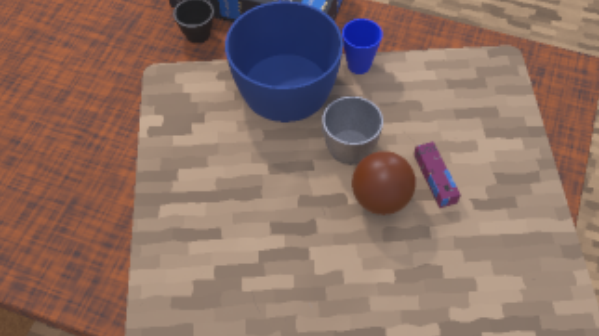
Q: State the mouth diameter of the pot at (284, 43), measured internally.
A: 5 inches
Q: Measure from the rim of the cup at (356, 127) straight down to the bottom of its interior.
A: 2 inches
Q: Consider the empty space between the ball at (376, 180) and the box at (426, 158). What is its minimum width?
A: 1 inch
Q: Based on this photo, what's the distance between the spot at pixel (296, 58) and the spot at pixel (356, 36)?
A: 3 inches
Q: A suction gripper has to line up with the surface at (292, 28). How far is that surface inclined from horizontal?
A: 80 degrees
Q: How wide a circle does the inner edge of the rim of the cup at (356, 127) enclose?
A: 2 inches
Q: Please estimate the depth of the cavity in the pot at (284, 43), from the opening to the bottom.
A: 3 inches
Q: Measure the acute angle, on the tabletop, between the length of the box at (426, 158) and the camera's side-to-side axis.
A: 73 degrees
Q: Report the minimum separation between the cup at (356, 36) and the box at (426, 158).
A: 5 inches
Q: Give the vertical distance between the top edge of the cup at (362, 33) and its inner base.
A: 2 inches
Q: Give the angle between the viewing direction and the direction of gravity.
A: 33 degrees
